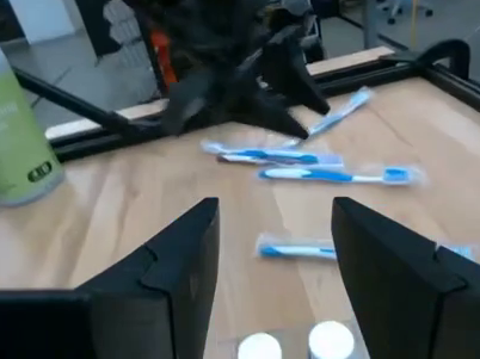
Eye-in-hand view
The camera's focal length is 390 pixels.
[request] what depth is the toothbrush @ 397,175 at
I need it in m.
[reply] 0.433
[request] sideways offset the toothbrush @ 397,175 vs gripper
I need it in m.
[reply] 0.168 to the right
